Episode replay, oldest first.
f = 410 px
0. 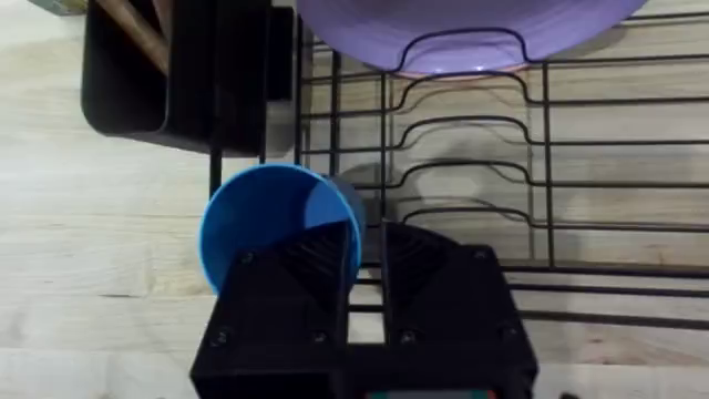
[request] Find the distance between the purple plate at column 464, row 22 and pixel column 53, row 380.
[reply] 42.8cm.
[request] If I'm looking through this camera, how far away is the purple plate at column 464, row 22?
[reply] 25.2cm.
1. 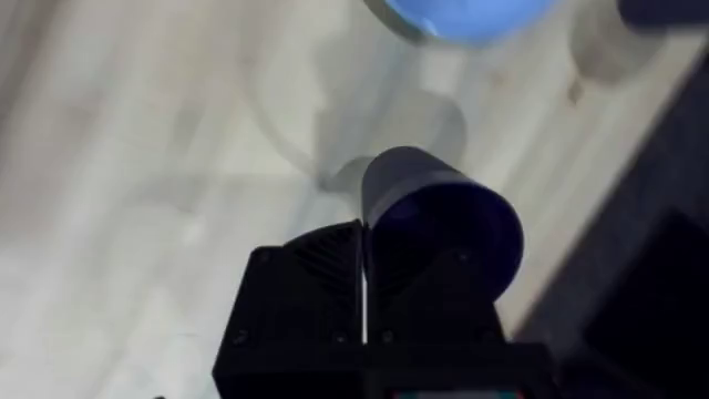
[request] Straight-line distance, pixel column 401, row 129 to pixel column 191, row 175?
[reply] 18.2cm.
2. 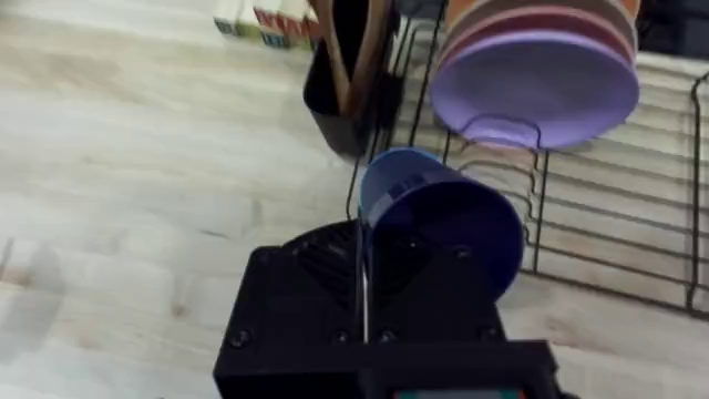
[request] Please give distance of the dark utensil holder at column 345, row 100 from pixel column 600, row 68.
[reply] 21.9cm.
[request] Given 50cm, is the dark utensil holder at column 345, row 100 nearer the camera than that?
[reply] Yes.
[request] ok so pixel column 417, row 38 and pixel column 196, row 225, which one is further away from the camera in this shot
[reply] Pixel column 417, row 38.
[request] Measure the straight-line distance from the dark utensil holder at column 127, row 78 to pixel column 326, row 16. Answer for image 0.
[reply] 11.7cm.
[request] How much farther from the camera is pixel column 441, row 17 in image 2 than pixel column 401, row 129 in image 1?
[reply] 14.8cm.
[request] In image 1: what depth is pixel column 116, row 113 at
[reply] 32.6cm.
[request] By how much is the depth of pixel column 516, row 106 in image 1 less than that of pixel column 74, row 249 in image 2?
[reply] 8.7cm.
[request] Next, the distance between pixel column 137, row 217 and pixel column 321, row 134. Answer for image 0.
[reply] 17.1cm.
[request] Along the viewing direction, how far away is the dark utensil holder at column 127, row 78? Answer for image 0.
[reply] 22.7cm.
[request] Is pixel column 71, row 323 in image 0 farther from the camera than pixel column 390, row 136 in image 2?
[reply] No.
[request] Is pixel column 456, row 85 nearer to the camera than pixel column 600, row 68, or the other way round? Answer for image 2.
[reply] Pixel column 600, row 68.
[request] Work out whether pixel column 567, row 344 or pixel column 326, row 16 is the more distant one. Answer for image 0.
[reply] Pixel column 567, row 344.
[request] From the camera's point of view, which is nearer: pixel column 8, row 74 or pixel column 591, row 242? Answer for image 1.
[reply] Pixel column 8, row 74.
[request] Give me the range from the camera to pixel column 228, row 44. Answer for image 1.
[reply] 31.8cm.
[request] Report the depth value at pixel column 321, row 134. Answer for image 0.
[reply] 31.2cm.
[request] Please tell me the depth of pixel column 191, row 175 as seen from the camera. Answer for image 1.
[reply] 34.1cm.
